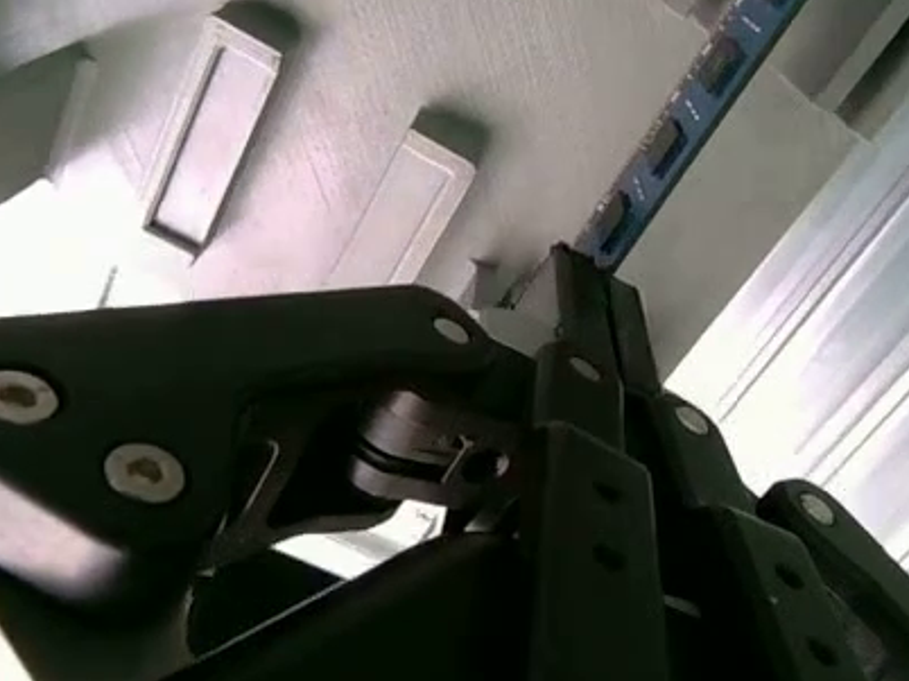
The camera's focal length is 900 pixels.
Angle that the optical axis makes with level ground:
61 deg
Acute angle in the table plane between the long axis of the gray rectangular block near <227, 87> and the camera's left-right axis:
62 deg
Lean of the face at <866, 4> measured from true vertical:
0 deg
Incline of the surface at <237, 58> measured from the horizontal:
10 deg
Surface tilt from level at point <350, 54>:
0 deg
